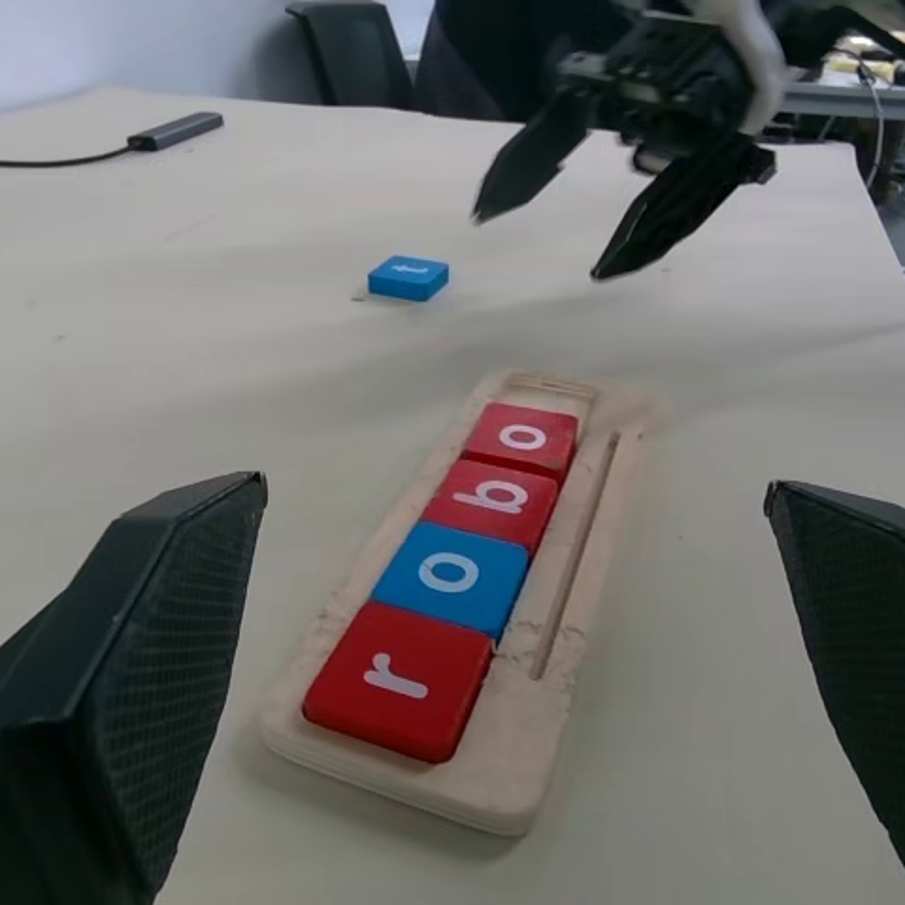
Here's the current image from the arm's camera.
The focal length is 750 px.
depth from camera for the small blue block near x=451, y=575 About 17.2 centimeters.
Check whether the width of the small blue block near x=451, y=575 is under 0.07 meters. yep
